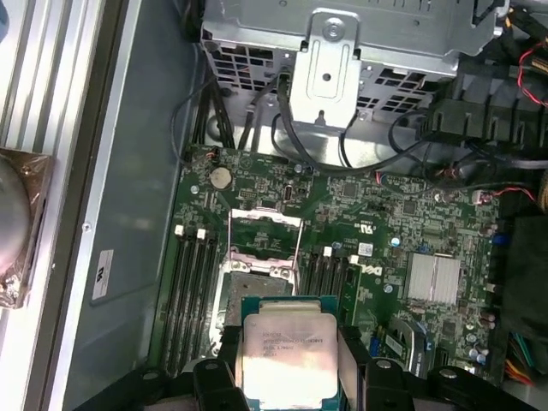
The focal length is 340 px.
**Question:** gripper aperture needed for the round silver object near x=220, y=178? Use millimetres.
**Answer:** 20

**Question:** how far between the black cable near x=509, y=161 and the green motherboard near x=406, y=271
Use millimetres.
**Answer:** 128

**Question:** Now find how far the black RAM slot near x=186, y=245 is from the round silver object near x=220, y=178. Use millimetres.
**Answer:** 70

